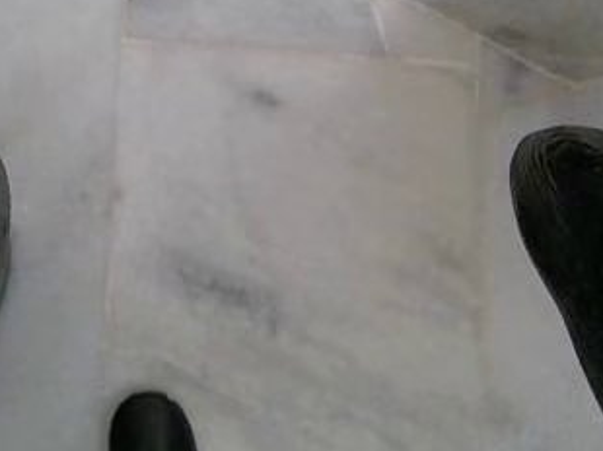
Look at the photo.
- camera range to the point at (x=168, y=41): 69cm
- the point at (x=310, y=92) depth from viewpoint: 70cm
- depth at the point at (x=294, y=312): 68cm
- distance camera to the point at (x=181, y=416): 65cm
